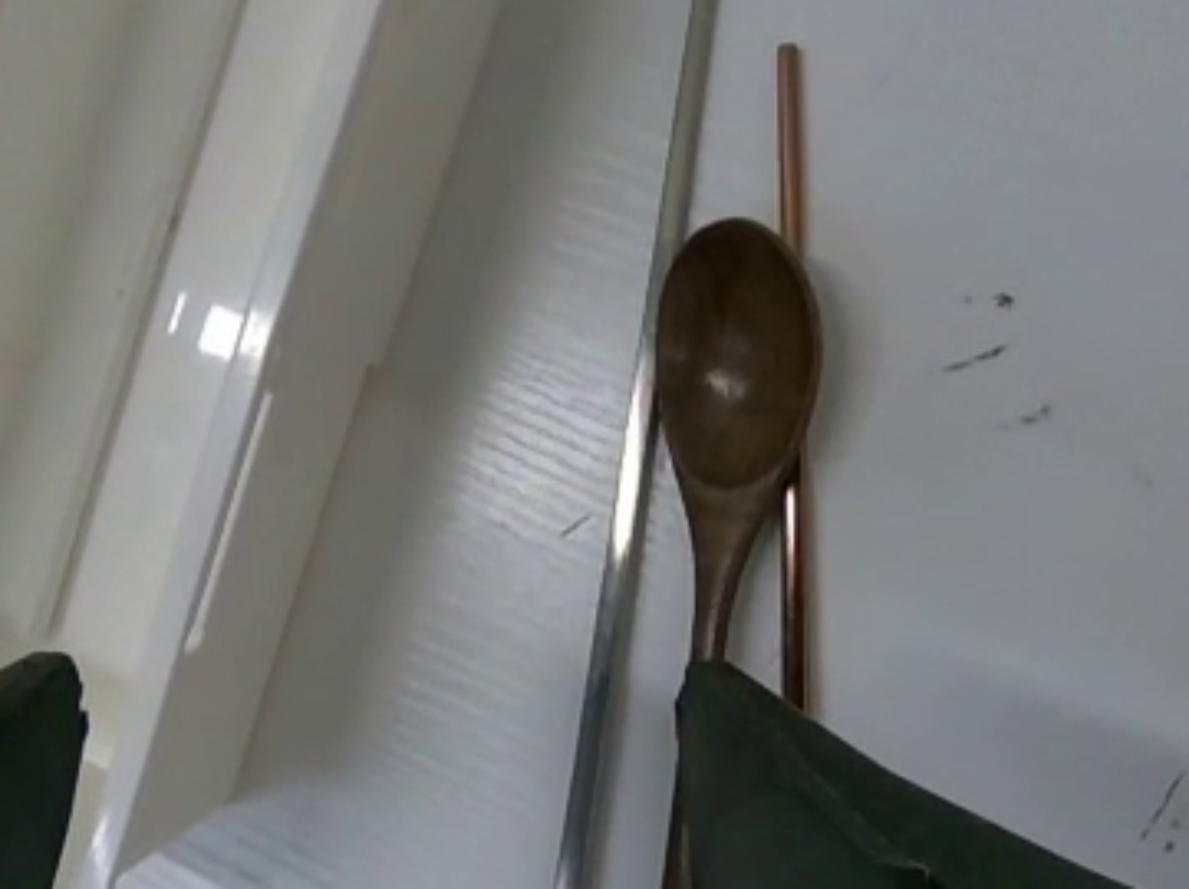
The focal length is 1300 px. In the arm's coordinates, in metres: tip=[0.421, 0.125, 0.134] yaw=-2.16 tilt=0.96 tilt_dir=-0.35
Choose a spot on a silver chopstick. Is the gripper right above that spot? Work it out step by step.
Silver chopstick: pixel (627, 531)
Going straight down, the gripper lands at: (587, 647)
Error right in the image ≈ 0.009 m
Error up in the image ≈ 0.023 m
Image right, in the arm's axes = (cos(yaw), sin(yaw)) = (cos(-2.16), sin(-2.16)) = (-0.556, -0.831)
Image up, in the arm's axes = (-sin(yaw), cos(yaw)) = (0.831, -0.556)
Move = error right × image right + error up × image up = 0.009 × (-0.556, -0.831) + 0.023 × (0.831, -0.556) = (0.014, -0.020) m
New position = tip + move = (0.421, 0.125) + (0.014, -0.020) = (0.435, 0.105) m
Distance to move = √(0.014² + (-0.020)²) = 0.024 m
Lined up (within 0.02 m)? 0.024 ≥ 0.02, so no
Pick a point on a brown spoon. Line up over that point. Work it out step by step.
Brown spoon: pixel (736, 301)
Going straight down, the gripper lands at: (587, 647)
Error right in the image ≈ 0.032 m
Error up in the image ≈ 0.064 m
Image right, in the arm's axes = (cos(yaw), sin(yaw)) = (cos(-2.16), sin(-2.16)) = (-0.556, -0.831)
Image up, in the arm's axes = (-sin(yaw), cos(yaw)) = (0.831, -0.556)
Move = error right × image right + error up × image up = 0.032 × (-0.556, -0.831) + 0.064 × (0.831, -0.556) = (0.035, -0.062) m
New position = tip + move = (0.421, 0.125) + (0.035, -0.062) = (0.456, 0.063) m
Distance to move = √(0.035² + (-0.062)²) = 0.071 m
Lined up before the move (within 0.02 m)? 0.071 ≥ 0.02, so no
